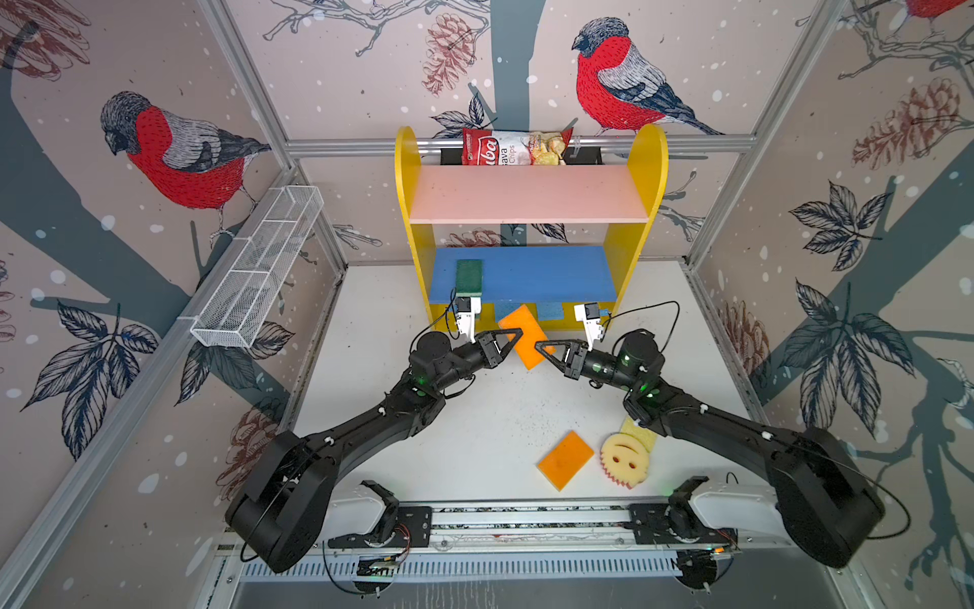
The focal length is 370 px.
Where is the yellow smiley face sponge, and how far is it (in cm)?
(625, 458), 80.9 cm
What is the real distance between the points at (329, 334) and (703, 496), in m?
0.970
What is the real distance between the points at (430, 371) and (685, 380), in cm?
69.8
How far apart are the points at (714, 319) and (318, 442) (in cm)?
112.9
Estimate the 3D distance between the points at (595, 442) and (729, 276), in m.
0.661
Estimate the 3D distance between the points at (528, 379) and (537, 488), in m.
0.254
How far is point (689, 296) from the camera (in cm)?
115.3
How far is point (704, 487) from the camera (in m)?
0.644
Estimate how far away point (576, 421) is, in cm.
88.8
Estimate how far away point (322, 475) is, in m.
0.420
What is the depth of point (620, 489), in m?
0.795
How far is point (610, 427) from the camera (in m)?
0.882
